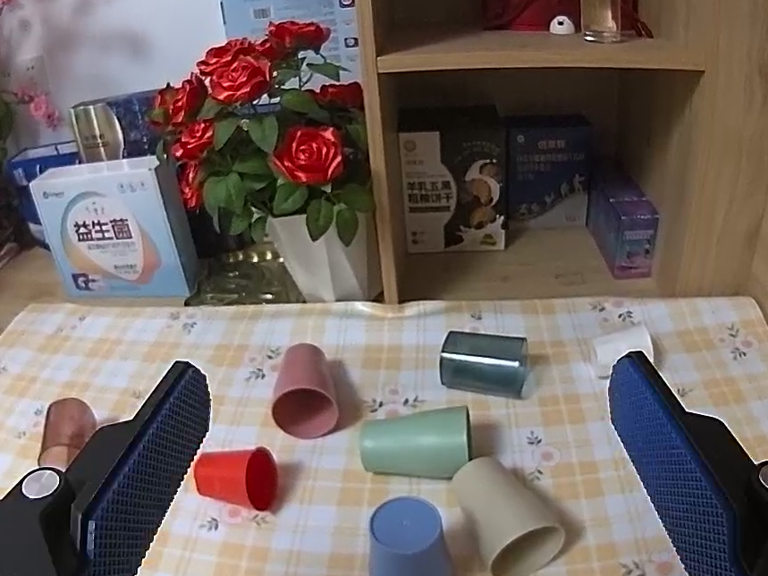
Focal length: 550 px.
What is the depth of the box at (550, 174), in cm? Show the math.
Real span: about 21.0 cm
Opposite edges: (548, 115), (552, 227)
Span in the image = sqrt((552 - 548)^2 + (227 - 115)^2) = 112 px
Distance from the camera = focal length * real span / span in the image = 550 * 21.0 / 112 = 103.1 cm
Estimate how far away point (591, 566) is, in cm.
40.2
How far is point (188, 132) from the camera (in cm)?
62.4
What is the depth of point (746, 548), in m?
0.059
